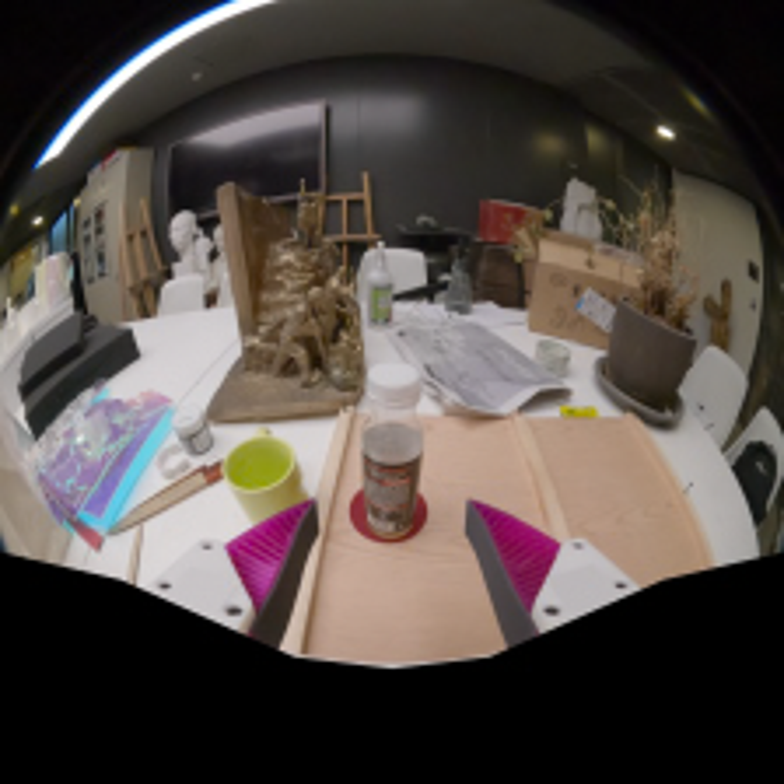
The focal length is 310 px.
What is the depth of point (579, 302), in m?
0.73
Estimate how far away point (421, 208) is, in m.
2.07
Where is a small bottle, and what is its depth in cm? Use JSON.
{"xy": [393, 439], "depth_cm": 23.4}
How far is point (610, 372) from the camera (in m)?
0.56
